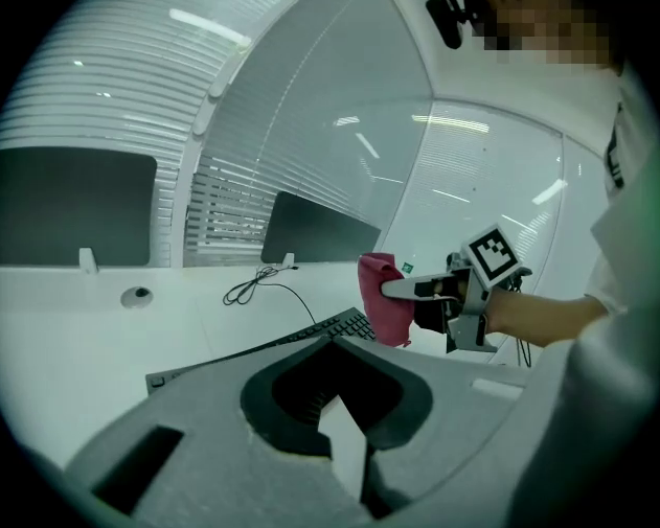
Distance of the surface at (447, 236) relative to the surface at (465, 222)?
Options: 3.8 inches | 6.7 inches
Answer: 6.7 inches
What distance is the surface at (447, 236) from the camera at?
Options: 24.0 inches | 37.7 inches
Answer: 37.7 inches
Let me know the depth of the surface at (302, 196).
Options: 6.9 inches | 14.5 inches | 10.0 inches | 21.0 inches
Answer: 21.0 inches
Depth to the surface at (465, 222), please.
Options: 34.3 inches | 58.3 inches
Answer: 34.3 inches
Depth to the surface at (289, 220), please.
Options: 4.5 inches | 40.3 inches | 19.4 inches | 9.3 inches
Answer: 19.4 inches
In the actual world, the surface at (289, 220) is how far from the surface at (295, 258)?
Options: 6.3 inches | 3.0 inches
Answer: 6.3 inches
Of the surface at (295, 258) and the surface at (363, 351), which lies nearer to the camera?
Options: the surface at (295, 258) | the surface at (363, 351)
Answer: the surface at (363, 351)
